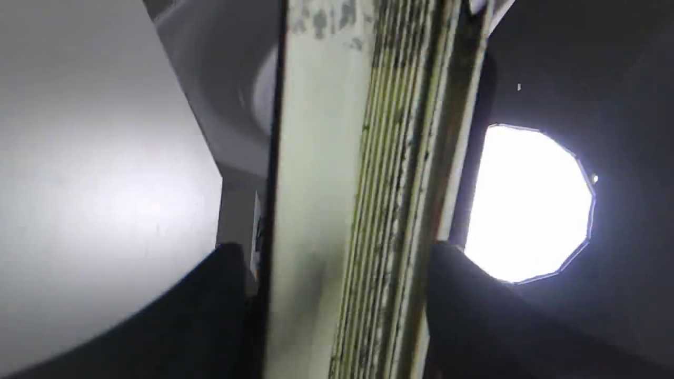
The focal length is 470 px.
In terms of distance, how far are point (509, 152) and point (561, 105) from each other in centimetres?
136.9

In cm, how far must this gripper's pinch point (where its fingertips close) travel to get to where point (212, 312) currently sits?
4.1

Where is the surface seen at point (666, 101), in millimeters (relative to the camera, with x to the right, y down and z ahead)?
(2198, -395, 3128)

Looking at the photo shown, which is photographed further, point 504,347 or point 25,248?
point 25,248

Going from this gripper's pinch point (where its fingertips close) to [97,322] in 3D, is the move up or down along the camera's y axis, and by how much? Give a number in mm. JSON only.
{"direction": "down", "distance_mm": 92}

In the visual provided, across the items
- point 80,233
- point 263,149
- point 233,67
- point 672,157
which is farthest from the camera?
point 672,157

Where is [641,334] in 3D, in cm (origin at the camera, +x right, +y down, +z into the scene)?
(232.6, 129.8, 357.5)

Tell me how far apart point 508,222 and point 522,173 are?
28.2 centimetres

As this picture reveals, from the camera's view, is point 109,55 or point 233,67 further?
point 233,67

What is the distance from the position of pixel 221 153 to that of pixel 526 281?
1.78 meters

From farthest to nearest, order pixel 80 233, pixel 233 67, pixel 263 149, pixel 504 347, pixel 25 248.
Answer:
pixel 263 149 > pixel 233 67 > pixel 80 233 > pixel 25 248 > pixel 504 347

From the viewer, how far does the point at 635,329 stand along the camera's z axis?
3.61 meters

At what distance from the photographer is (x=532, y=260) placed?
2611 mm

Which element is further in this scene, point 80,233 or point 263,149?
point 263,149

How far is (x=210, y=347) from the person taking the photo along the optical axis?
8.7 centimetres

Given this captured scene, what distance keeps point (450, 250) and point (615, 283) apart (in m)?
4.38

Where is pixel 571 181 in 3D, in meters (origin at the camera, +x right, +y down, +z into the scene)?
(1.318, 0.111, 2.624)

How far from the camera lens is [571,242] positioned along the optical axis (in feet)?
8.52

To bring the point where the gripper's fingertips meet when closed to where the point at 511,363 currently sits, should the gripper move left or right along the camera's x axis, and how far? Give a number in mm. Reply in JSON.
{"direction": "right", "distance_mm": 25}

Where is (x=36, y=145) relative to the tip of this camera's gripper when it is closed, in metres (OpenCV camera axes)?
(-0.175, -0.039, 0.159)

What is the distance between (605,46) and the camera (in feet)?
10.81

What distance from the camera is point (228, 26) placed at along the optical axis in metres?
1.54

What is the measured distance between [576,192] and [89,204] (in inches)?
107.59

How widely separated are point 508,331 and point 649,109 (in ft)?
12.57

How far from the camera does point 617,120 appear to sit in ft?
11.29

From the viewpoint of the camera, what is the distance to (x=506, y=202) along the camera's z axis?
264.2 centimetres

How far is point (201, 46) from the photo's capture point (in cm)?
161.8
